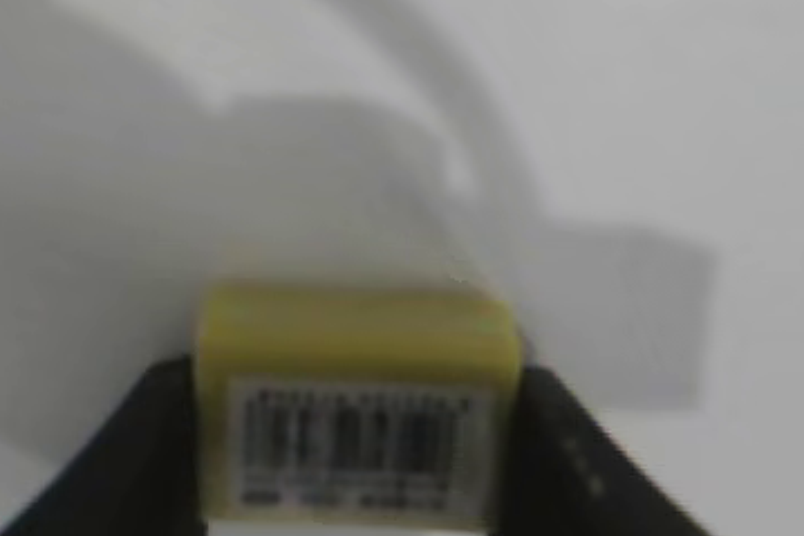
I'm about to grab the small yellow eraser near (357, 400). How wide is it?
3.1 cm
How far is the small yellow eraser near (357, 400) from where the picture was taken?
10.8 cm
